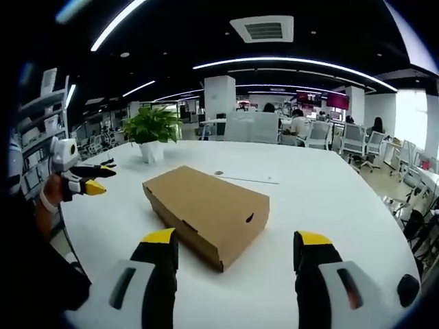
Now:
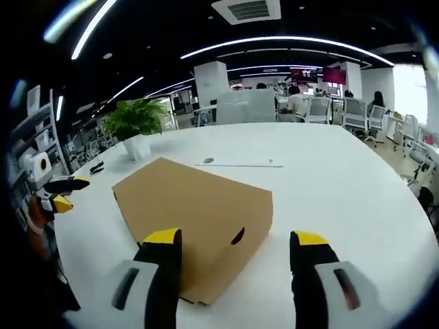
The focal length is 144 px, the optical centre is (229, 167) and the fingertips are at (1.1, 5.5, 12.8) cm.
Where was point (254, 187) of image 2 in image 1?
[256, 192]
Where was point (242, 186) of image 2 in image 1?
[247, 191]
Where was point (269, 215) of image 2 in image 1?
[266, 211]
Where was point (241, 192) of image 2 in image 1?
[248, 194]
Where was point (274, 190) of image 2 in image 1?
[271, 197]
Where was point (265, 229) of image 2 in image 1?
[263, 222]
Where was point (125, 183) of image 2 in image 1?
[157, 181]
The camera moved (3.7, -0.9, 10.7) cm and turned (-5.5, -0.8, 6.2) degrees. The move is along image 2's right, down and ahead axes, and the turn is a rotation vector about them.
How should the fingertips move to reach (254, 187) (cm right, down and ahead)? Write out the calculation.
In image 1: (256, 192)
Lens distortion: small
Corrected for the turn = (256, 192) rotated by (5.5, 0.8, -6.2) degrees = (260, 175)
Disparity in y = 175 - 187 = -12 px
Pixels from centre = 175 - 167 = 8 px
Depth = (focal length × move down - pixels from centre × move ahead) / disparity = (144 × (-0.9) - 8 × 10.7) / (-12) = (-129.6 - 85.6) / (-12) = -215.2 / (-12) = 17.9 cm
Right of the camera = (x - centre x) × depth / focal length = (254 - 229) × 17.9 / 144 = 3.1 cm
Down from the camera = (y - centre y) × depth / focal length = (187 - 167) × 17.9 / 144 = 2.5 cm
Offset = (right, down, depth) - fingertips = (3.1, 2.5, 17.9) - (1.1, 5.5, 12.8) = (2.0, -3.0, 5.1) cm
Between the fingers? no
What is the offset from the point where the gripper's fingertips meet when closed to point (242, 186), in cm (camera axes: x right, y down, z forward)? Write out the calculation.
In image 1: (247, 191)
Lens distortion: small
Corrected for the turn = (247, 191) rotated by (5.5, 0.8, -6.2) degrees = (251, 175)
Disparity in y = 175 - 186 = -11 px
Pixels from centre = 175 - 167 = 8 px
Depth = (focal length × move down - pixels from centre × move ahead) / disparity = (144 × (-0.9) - 8 × 10.7) / (-11) = (-129.6 - 85.6) / (-11) = -215.2 / (-11) = 19.6 cm
Right of the camera = (x - centre x) × depth / focal length = (242 - 229) × 19.6 / 144 = 1.8 cm
Down from the camera = (y - centre y) × depth / focal length = (186 - 167) × 19.6 / 144 = 2.6 cm
Offset = (right, down, depth) - fingertips = (1.8, 2.6, 19.6) - (1.1, 5.5, 12.8) = (0.7, -2.9, 6.8) cm
Between the fingers? no
